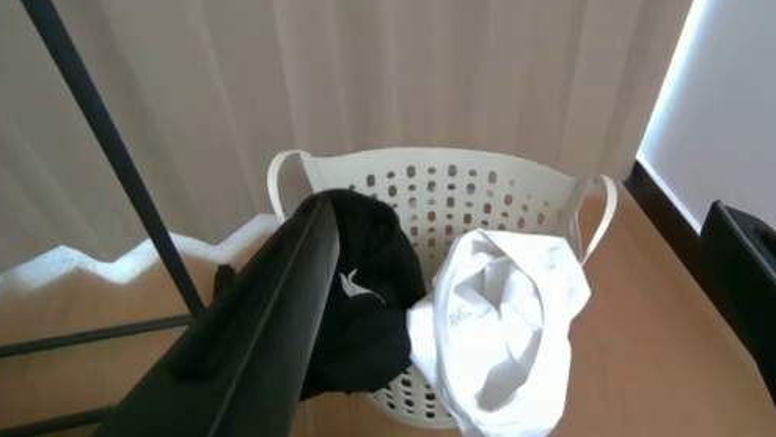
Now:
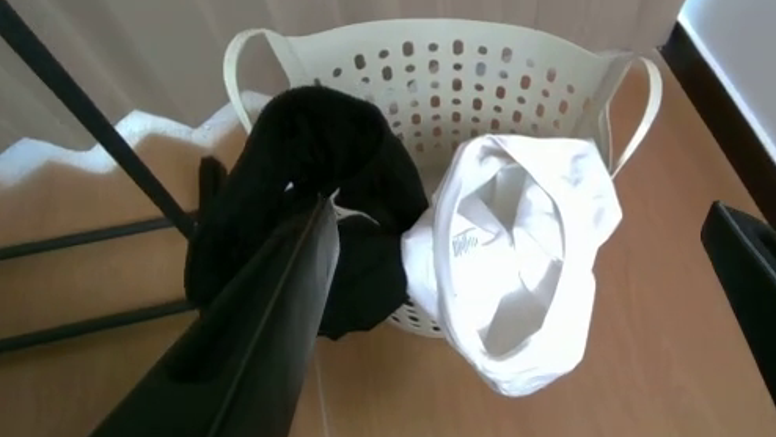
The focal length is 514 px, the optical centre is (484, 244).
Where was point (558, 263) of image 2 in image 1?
[539, 331]
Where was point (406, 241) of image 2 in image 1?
[410, 313]
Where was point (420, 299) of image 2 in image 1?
[420, 364]
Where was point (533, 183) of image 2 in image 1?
[516, 268]
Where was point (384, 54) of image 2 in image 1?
[390, 175]
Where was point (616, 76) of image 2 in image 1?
[582, 189]
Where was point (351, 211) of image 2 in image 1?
[364, 289]
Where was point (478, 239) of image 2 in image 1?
[471, 313]
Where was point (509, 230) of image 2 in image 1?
[497, 306]
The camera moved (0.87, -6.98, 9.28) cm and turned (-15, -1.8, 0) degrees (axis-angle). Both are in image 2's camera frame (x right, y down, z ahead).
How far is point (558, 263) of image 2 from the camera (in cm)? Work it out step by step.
Match in image 1: (539, 331)
Lens distortion: small
Corrected for the turn = (539, 331) rotated by (15, 1.8, 0) degrees = (555, 196)
Parallax in y = 196 - 263 = -67 px
Pixels from centre = 196 - 244 = -48 px
Depth = (focal length * move down - pixels from centre * move ahead) / parallax = (514 * (-6.98) - (-48) * 9.28) / (-67) = (-3587.72 - (-445.44)) / (-67) = -3142.28 / (-67) = 46.9 cm
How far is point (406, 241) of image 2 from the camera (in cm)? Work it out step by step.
Match in image 1: (410, 313)
Lens distortion: small
Corrected for the turn = (410, 313) rotated by (15, 1.8, 0) degrees = (427, 178)
Parallax in y = 178 - 241 = -63 px
Pixels from centre = 178 - 244 = -66 px
Depth = (focal length * move down - pixels from centre * move ahead) / parallax = (514 * (-6.98) - (-66) * 9.28) / (-63) = (-3587.72 - (-612.48)) / (-63) = -2975.24 / (-63) = 47.2 cm
